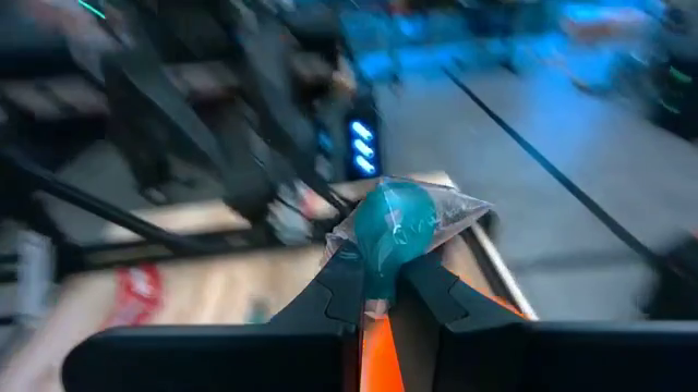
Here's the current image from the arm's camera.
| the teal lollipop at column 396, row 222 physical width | 1.9 cm |
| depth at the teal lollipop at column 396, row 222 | 8.9 cm |
